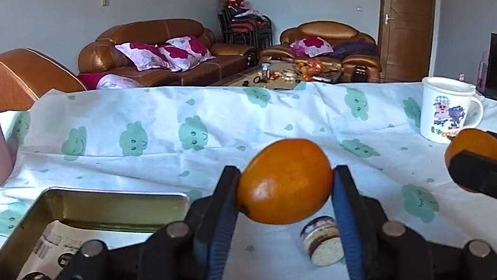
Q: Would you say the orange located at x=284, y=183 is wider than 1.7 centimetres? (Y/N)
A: Y
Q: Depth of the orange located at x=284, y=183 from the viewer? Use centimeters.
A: The orange located at x=284, y=183 appears at a camera distance of 10.4 centimetres.
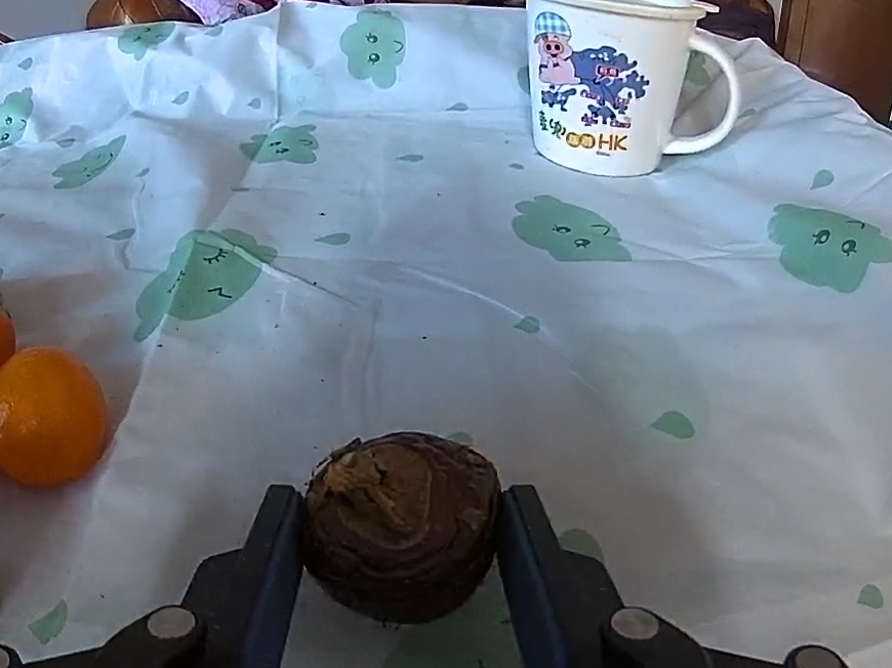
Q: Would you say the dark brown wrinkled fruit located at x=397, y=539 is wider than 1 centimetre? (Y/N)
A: Y
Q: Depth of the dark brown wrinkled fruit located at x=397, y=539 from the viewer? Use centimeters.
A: The dark brown wrinkled fruit located at x=397, y=539 appears at a camera distance of 10.3 centimetres.
